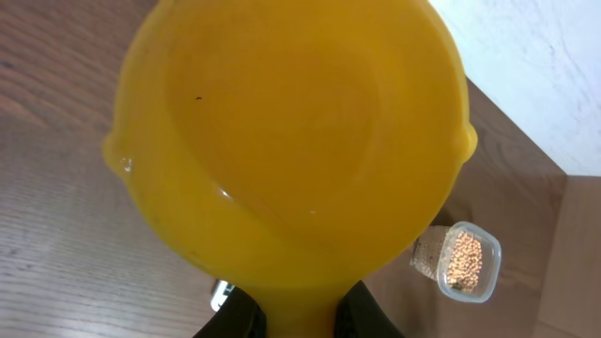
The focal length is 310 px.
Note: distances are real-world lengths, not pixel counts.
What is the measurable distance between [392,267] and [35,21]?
53.0 centimetres

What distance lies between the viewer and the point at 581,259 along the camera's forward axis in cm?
76.7

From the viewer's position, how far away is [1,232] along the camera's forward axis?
252 millimetres

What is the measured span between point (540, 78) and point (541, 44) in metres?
0.092

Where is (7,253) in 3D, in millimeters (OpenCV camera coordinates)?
(-248, 71, 254)

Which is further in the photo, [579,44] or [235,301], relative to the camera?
[579,44]

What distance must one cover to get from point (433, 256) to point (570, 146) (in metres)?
0.509

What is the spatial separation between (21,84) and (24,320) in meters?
0.202

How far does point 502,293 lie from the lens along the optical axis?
27.49 inches

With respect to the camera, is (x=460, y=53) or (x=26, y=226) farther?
(x=460, y=53)

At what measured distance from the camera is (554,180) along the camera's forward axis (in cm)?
81.9

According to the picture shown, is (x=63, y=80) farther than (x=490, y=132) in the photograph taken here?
No

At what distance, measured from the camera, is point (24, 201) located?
0.847 feet

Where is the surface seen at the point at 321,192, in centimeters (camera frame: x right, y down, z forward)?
(0.5, 0.6, 8.3)

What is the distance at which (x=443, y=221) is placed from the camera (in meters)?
0.566

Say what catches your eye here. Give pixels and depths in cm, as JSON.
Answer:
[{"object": "bright yellow scoop", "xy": [292, 131], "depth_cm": 8.2}]

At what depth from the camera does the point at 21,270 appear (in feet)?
0.850

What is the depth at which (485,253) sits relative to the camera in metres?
0.549
